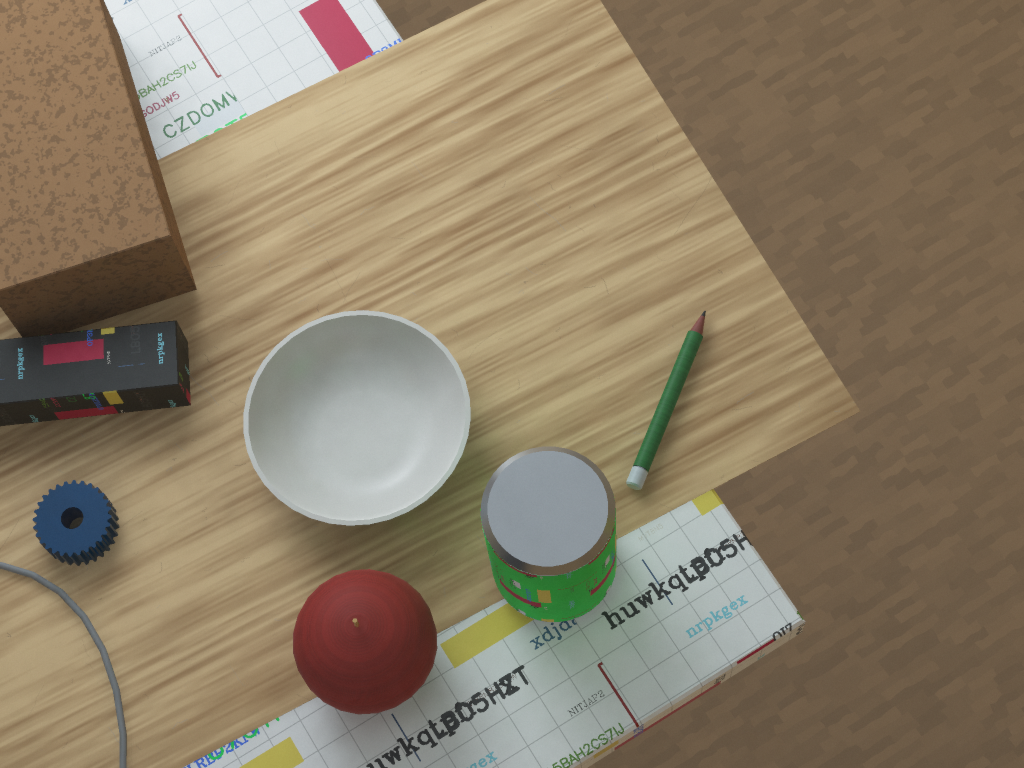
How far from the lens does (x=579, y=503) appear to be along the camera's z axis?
3.753 ft

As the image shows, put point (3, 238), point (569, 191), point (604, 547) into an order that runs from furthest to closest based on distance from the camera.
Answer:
point (569, 191)
point (3, 238)
point (604, 547)

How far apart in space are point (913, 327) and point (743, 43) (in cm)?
35.5

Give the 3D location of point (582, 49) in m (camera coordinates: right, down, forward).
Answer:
(0.046, -0.218, 1.368)

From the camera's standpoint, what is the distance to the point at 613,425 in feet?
4.185

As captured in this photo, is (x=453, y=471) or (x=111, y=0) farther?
(x=111, y=0)

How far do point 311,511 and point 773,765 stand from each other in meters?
0.807

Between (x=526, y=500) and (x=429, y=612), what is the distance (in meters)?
0.098

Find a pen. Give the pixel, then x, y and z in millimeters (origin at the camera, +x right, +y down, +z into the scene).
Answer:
(666, 405), at (93, 13, 1268)

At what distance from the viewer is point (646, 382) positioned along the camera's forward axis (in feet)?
4.213

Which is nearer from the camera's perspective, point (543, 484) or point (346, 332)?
point (543, 484)

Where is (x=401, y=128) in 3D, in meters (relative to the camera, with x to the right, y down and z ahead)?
(-0.071, -0.165, 1.355)

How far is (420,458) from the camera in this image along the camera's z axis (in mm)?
1268

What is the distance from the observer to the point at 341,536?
4.132 ft

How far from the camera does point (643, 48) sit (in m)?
2.174

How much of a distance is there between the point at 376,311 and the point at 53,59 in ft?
0.834

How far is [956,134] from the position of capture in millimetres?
2121

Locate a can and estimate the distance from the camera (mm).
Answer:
[550,533], 1139 mm

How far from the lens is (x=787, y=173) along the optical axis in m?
2.115
